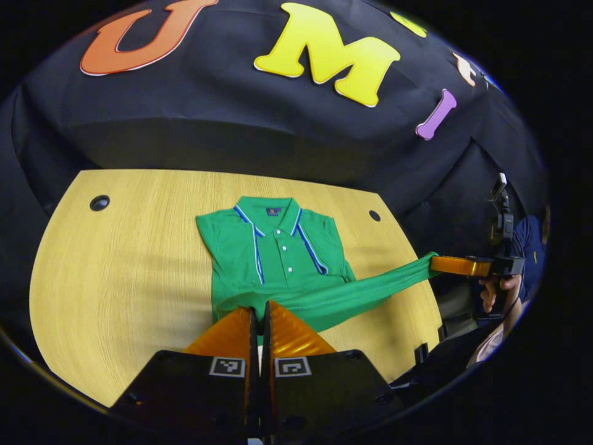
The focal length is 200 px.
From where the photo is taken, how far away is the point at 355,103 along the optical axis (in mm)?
419

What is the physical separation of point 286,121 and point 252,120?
81mm

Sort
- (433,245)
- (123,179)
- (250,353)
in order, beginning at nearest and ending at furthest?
(250,353), (123,179), (433,245)

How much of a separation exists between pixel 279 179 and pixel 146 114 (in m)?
0.438

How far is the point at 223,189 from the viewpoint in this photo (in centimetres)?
47.8

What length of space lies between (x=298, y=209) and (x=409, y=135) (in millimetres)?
496

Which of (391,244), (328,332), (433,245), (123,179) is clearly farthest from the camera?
(433,245)

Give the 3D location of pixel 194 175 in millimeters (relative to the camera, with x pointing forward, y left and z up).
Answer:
(470, 272, 147)

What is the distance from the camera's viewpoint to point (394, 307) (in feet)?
1.329

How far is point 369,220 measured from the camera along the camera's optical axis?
63.6 cm

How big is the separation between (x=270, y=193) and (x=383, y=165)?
0.443 meters

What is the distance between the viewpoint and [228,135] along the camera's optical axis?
0.412 metres

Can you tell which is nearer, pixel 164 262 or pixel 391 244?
pixel 164 262

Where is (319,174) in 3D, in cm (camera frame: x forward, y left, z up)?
(63.1, -7.7, 17.7)

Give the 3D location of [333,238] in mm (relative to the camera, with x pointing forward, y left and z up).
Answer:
(488, -93, -46)

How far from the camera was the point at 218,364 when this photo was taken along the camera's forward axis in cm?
5.5

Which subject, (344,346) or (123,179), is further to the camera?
(123,179)

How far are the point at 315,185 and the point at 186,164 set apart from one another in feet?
1.368

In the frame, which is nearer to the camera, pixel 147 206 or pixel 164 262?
pixel 164 262

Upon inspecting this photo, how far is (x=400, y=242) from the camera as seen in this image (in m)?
0.628

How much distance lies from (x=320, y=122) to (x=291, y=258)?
0.386 m

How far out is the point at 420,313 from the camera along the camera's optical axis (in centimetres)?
43.1

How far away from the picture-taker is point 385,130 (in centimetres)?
51.5
